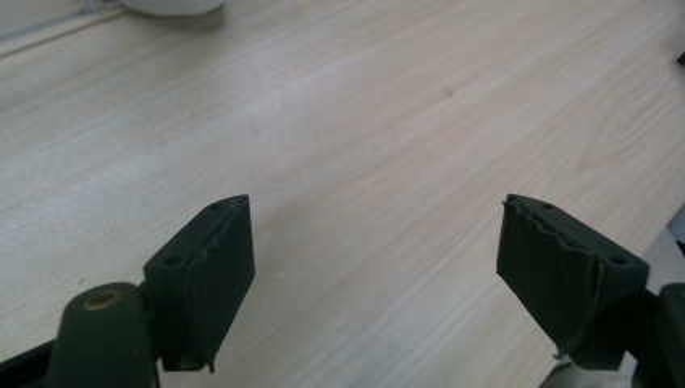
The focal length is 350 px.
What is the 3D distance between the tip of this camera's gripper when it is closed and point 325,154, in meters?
0.047

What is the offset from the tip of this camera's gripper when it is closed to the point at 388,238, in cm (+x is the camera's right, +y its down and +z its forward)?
(1.1, 1.2, 4.3)

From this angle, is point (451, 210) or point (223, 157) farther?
point (451, 210)

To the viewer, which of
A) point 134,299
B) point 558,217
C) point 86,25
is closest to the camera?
point 134,299

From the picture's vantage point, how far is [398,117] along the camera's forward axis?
0.166 m

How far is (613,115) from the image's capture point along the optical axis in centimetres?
22.7

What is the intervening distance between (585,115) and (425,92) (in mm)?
119

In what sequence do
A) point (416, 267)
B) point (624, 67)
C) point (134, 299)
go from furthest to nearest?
point (624, 67) → point (416, 267) → point (134, 299)

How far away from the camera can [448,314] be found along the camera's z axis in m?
0.162

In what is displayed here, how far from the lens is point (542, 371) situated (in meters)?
0.179

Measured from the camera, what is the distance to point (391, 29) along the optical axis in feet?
0.560

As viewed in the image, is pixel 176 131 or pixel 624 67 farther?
pixel 624 67

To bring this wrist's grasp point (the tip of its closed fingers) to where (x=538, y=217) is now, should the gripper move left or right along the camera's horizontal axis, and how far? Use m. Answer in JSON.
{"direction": "right", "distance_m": 0.037}

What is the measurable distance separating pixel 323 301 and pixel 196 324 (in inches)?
3.21

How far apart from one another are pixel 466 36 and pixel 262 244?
152 millimetres

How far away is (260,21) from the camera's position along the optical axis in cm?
14.6

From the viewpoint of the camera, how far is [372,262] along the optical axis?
0.152 meters

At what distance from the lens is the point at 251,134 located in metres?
0.139

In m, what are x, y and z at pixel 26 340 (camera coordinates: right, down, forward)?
(-0.097, 0.045, 0.107)

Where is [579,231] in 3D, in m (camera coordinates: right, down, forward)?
(0.051, 0.008, 0.075)

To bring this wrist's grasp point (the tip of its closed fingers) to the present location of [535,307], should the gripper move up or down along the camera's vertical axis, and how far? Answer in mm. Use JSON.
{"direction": "down", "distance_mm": 20}

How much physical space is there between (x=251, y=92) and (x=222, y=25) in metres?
0.030

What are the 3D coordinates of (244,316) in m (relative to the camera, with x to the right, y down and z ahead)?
(-0.037, 0.045, 0.130)

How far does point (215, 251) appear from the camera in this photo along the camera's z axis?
0.074 m

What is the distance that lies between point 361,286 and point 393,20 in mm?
128

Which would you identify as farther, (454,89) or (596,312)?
(454,89)

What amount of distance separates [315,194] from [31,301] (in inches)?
3.90
